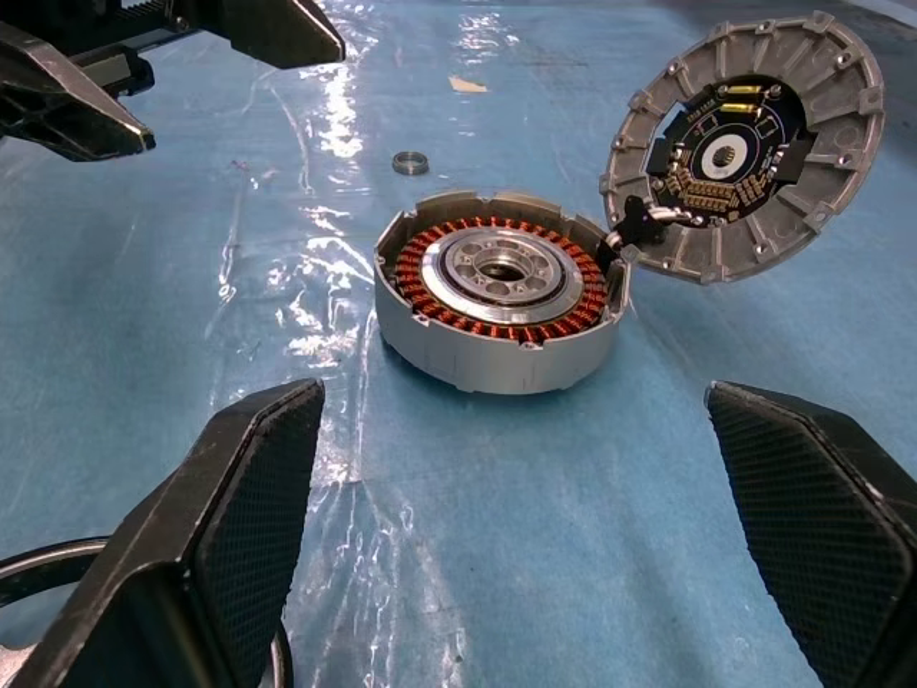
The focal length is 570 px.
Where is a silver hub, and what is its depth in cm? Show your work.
Location: (495, 275)
Endpoints: (421, 270), (582, 283)
Apparent size = sqrt((582 - 421)**2 + (283 - 270)**2) = 162 px
Physical size ~ 5.8 cm
Distance = focal length * physical size / apparent size = 570 * 5.8 / 162 = 20.4 cm
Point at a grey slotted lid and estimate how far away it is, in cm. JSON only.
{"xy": [810, 53], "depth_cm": 17.1}
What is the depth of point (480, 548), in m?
0.159
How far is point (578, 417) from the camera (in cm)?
19.4
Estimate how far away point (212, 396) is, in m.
0.189
